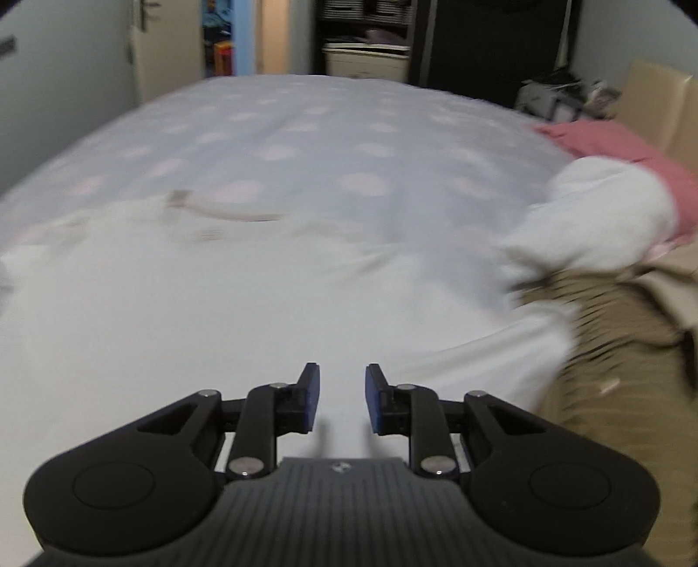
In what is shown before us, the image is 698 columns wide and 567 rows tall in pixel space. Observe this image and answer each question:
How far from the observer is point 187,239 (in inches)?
12.88

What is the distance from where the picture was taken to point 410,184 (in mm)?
450

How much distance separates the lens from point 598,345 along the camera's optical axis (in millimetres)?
194

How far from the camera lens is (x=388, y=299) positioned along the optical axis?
28.8cm

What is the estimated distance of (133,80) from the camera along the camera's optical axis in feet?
4.417

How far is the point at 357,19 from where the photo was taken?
65.43 inches

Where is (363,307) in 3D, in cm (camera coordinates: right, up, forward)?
(1.5, -1.1, 27.9)

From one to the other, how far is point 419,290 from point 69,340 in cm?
33.5

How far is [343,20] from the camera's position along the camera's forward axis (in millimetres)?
1677

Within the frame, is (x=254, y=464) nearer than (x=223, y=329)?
Yes

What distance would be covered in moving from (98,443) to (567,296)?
33.9 cm

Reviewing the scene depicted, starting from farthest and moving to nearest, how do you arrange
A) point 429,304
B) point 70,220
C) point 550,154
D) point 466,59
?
point 466,59
point 550,154
point 70,220
point 429,304

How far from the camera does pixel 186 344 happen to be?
0.236 m

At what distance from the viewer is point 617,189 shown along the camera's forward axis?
0.964ft

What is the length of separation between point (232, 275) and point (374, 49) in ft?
7.324

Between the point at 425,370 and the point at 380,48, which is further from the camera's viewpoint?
the point at 380,48

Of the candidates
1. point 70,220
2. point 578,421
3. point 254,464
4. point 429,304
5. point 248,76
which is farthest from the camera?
point 248,76

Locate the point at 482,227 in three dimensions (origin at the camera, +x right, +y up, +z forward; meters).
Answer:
(0.177, 0.087, 0.392)

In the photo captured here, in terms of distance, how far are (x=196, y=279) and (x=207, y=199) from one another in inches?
5.90

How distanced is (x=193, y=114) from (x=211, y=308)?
2.331 feet

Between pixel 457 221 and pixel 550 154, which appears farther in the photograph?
pixel 550 154

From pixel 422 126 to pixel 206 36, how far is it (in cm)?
355.7

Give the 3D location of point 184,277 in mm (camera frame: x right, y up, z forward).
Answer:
(-153, 16, 286)
